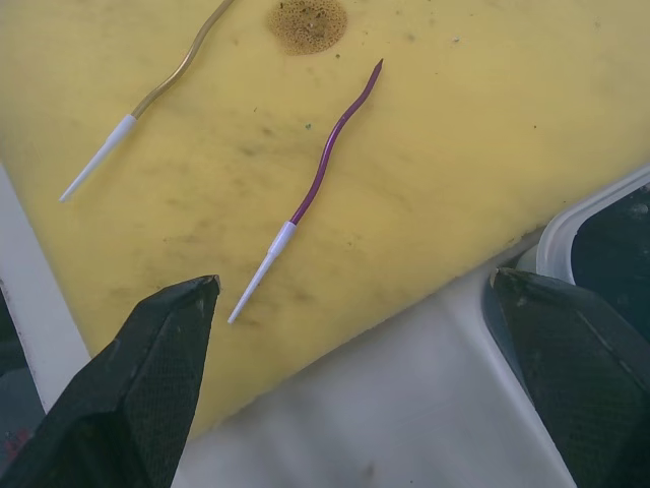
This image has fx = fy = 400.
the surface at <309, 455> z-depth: 14.5 centimetres.
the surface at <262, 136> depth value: 17.3 centimetres.
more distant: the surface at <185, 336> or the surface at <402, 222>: The surface at <402, 222>.
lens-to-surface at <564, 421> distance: 7.4 centimetres.
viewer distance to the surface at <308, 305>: 15.0 centimetres.
